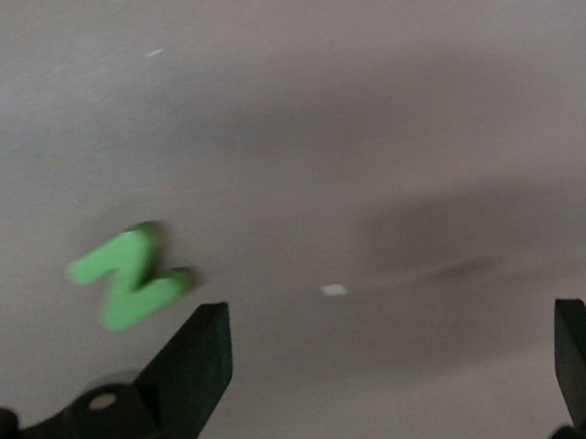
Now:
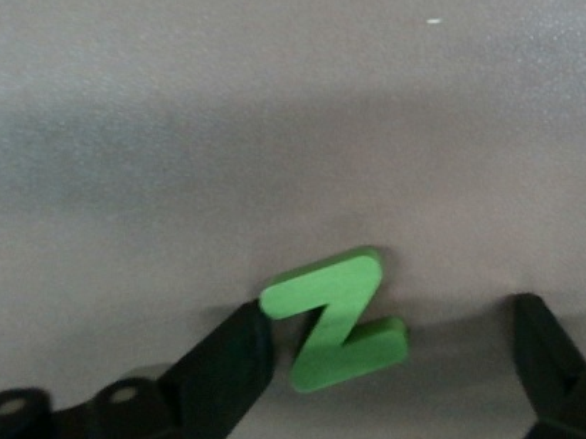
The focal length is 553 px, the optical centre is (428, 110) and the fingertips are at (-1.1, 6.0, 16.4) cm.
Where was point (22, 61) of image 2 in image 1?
out of view
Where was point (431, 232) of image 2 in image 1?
[186, 206]
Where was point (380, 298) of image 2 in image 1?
[161, 257]
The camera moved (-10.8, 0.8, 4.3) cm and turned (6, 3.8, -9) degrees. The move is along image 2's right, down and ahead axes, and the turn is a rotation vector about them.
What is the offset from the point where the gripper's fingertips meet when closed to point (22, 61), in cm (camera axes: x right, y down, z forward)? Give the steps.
Same point in image 1: out of view, so can't triangulate
Depth by eye: about 14.4 cm
Right of the camera = (x - centre x) * depth / focal length = (22 - 428) * 14.4 / 553 = -10.6 cm
Down from the camera = (y - centre y) * depth / focal length = (61 - 110) * 14.4 / 553 = -1.3 cm
From the fingertips = (right, down, depth) - fingertips = (-10.6, -1.3, 14.4) - (-1.1, 6.0, 16.4) = (-9.5, -7.3, -2.0) cm
Between the fingers? no
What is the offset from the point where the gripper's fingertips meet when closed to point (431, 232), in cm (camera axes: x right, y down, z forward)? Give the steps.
Same point in image 1: (186, 206)
Lens distortion: small
Corrected for the turn = (186, 206) rotated by (-6, -3.8, 9) degrees = (118, 226)
Disparity in x = 118 - 431 = -313 px
Pixels from centre = 118 - 428 = -310 px
Depth = (focal length * move right - pixels from centre * move ahead) / disparity = (553 * (-10.8) - (-310) * 4.3) / (-313) = (-5972.4 - (-1333)) / (-313) = -4639.4 / (-313) = 14.8 cm
Right of the camera = (x - centre x) * depth / focal length = (431 - 428) * 14.8 / 553 = 0.1 cm
Down from the camera = (y - centre y) * depth / focal length = (232 - 110) * 14.8 / 553 = 3.3 cm
From the fingertips = (right, down, depth) - fingertips = (0.1, 3.3, 14.8) - (-1.1, 6.0, 16.4) = (1.2, -2.7, -1.6) cm
Between the fingers? no
